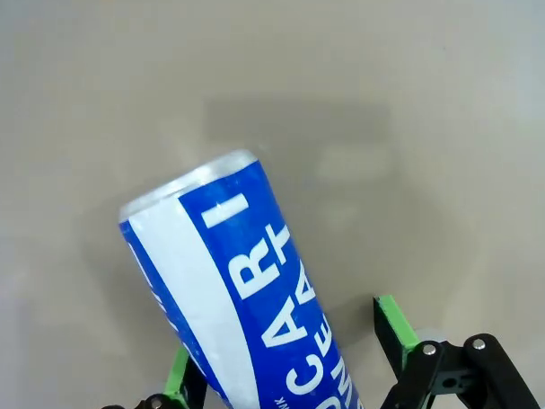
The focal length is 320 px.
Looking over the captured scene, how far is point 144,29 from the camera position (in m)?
0.124

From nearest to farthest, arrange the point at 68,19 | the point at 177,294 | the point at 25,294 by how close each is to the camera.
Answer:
the point at 177,294, the point at 68,19, the point at 25,294

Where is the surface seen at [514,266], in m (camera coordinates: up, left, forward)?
(-0.034, -0.141, 0.150)

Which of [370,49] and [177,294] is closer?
[177,294]

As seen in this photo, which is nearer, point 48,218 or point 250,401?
point 250,401

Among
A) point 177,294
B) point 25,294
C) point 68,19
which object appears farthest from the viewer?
point 25,294

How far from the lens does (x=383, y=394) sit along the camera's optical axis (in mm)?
159

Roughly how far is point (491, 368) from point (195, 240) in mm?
99

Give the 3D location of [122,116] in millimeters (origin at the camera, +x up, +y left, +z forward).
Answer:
(39, 66, 130)

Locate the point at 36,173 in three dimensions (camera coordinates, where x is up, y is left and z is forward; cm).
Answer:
(1.7, 11.7, 13.1)

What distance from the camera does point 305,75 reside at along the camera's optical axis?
13.1cm

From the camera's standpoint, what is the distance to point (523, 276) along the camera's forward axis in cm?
15.2

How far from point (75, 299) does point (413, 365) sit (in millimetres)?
157

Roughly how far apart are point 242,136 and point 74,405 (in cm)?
19.9

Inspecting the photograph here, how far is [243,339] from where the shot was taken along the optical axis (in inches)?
3.45

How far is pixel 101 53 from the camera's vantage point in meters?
0.124

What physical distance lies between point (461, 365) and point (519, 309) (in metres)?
0.118

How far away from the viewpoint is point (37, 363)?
0.487 ft

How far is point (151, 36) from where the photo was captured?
0.409 feet

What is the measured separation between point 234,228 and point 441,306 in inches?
5.04

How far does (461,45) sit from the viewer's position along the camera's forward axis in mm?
130

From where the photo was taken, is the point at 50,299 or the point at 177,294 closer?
the point at 177,294
